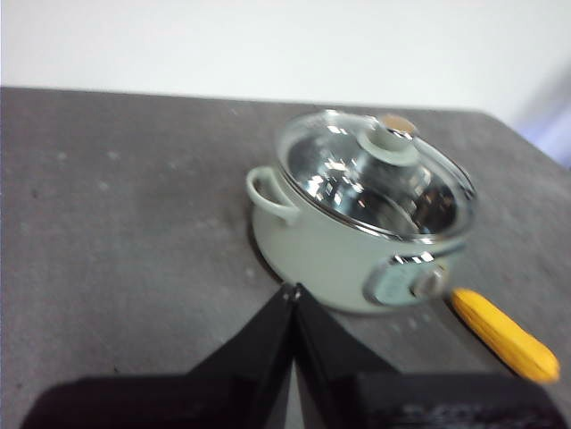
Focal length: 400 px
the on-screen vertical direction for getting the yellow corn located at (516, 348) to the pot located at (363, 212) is up
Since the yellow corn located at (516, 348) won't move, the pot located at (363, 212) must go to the right in the image to meet it.
